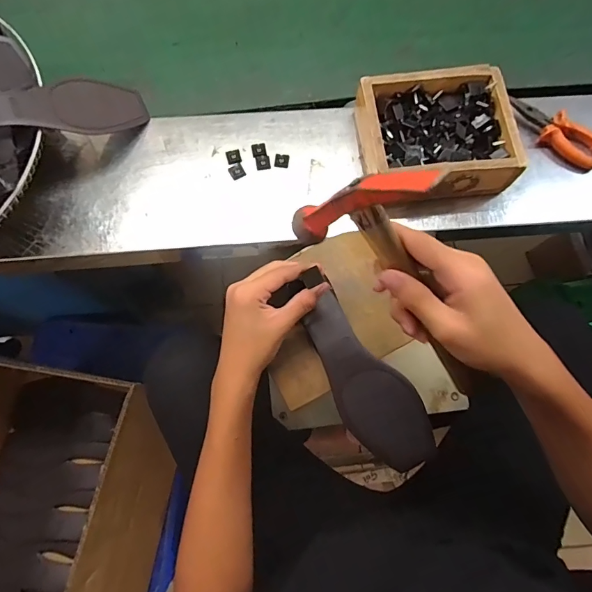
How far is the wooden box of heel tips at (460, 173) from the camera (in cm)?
51.2
